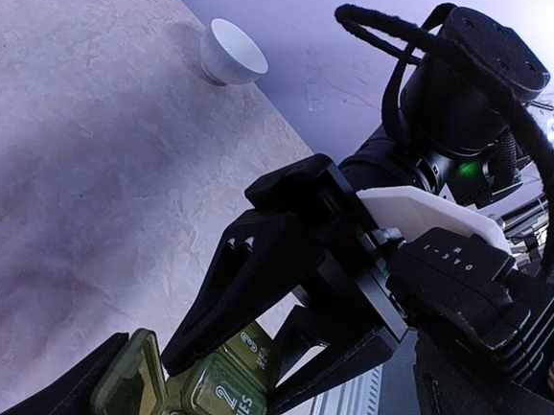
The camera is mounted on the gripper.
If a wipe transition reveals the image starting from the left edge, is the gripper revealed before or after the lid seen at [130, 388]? after
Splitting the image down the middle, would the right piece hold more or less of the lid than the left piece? less
